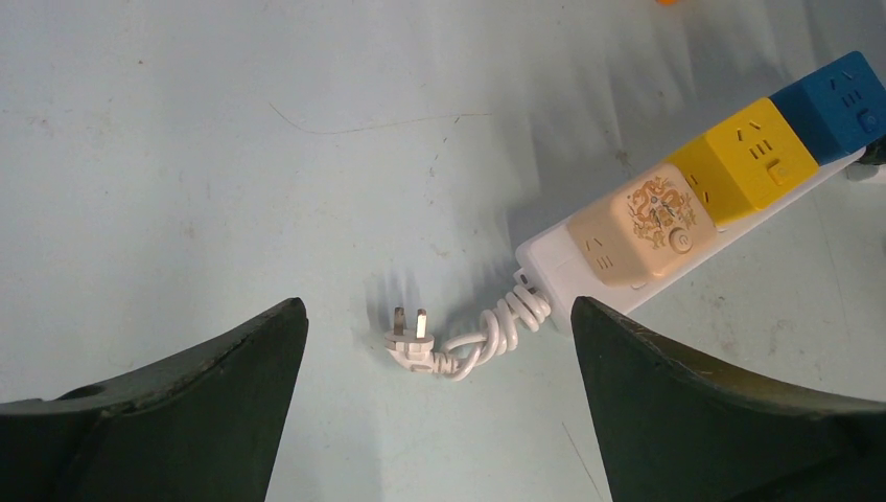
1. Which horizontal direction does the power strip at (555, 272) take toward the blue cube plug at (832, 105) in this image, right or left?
Right.
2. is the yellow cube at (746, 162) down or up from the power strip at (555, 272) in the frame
Up.
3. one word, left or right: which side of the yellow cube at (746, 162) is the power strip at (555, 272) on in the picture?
Left.
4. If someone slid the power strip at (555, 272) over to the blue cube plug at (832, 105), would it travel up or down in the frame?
Up.
